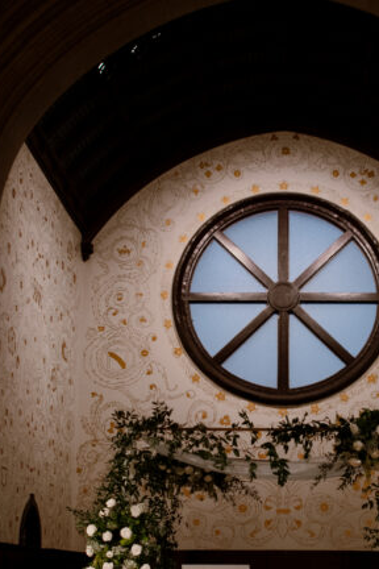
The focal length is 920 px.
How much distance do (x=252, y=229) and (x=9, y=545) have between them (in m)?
4.79

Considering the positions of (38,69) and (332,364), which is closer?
(38,69)

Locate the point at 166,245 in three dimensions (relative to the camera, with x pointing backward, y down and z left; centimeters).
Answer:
(-1062, -43, 25)

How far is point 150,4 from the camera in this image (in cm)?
768

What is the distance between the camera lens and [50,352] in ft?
30.7

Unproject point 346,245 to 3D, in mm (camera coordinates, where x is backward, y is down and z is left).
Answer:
(-10436, -442, -1792)

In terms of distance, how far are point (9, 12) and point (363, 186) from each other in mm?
4668

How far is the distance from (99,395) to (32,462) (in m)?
1.69

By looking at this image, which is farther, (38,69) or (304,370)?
(304,370)

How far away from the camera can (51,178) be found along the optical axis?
9.46 meters

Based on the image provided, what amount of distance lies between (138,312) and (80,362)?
2.80 feet

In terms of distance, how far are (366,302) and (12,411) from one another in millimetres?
4197

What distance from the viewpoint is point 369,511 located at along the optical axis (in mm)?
9574

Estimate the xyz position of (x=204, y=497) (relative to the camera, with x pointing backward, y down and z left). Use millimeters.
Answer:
(-9428, 2218, -149)

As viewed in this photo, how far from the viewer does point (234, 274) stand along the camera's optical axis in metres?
10.5

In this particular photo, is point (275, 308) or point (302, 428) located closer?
point (302, 428)

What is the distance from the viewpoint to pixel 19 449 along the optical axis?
829 cm

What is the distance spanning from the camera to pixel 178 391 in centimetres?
1010

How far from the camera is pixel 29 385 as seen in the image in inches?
340

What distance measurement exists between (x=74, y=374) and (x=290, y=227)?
9.65 ft

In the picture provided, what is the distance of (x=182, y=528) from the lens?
32.0 ft
